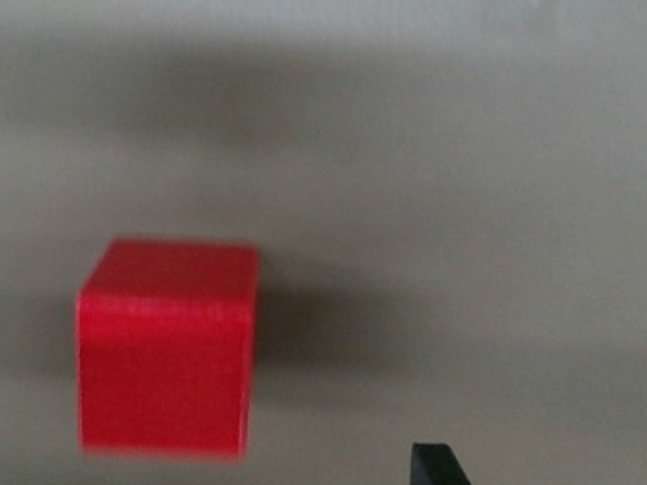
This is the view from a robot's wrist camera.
Operator: State the lateral offset of the red cube with respect to the gripper tips. No need to be exact.
Robot: Left: 10 mm.
Operator: Advance the TCP 90 mm along its approach direction: would it remain short of the red cube?
Robot: No.
Operator: What is the vertical displacement of the red cube from the gripper axis in the tool frame? No need to be exact.
Robot: Up: 9 mm.
